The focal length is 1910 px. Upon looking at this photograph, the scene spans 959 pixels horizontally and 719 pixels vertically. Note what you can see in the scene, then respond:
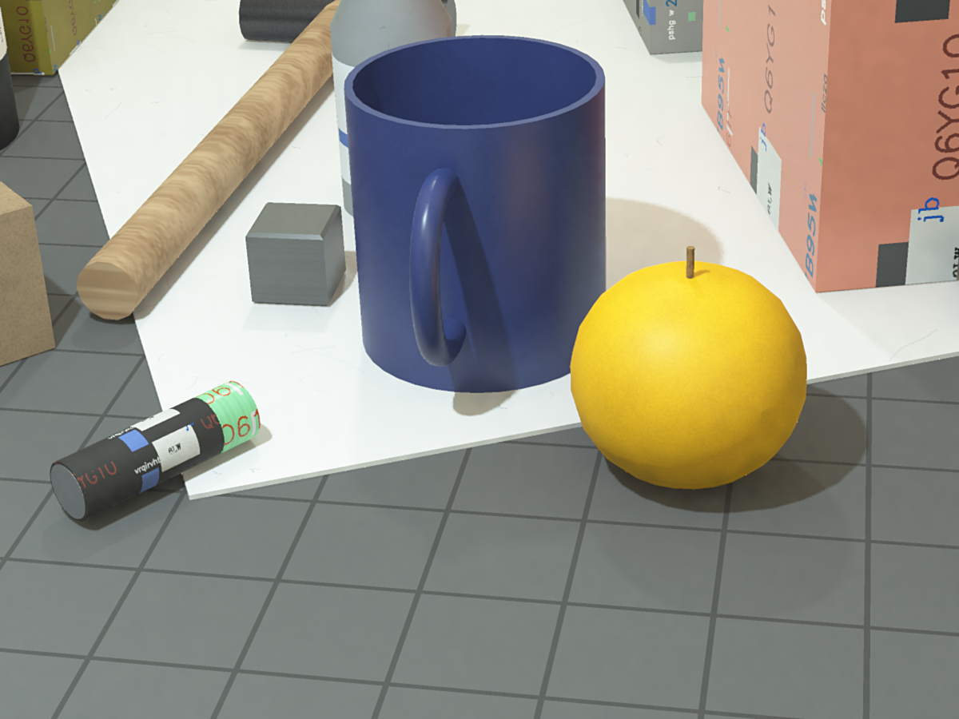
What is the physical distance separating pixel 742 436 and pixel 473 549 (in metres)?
0.090

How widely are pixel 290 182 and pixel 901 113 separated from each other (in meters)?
0.277

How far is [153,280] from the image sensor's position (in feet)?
2.418

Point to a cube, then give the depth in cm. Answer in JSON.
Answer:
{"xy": [296, 254], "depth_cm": 72.6}

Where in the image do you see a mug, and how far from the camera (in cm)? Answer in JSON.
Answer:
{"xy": [480, 205], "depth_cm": 63.9}

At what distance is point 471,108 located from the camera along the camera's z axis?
0.715 m

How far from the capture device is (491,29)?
100.9cm

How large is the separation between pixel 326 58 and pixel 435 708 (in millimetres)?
471

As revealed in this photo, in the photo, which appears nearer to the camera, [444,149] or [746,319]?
[746,319]

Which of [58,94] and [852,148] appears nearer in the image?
[852,148]

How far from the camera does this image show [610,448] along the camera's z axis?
0.600m

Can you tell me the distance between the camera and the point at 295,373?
69.1cm

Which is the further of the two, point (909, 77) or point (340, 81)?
point (340, 81)

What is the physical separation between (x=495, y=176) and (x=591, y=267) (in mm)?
60

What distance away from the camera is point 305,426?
25.91 inches

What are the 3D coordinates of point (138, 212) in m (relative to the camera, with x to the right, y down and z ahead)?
(-0.135, -0.058, 0.759)

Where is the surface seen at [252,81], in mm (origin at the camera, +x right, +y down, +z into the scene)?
(-113, -139, 954)

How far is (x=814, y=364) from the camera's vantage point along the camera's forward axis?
26.89 inches

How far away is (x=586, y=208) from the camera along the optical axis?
2.167 feet
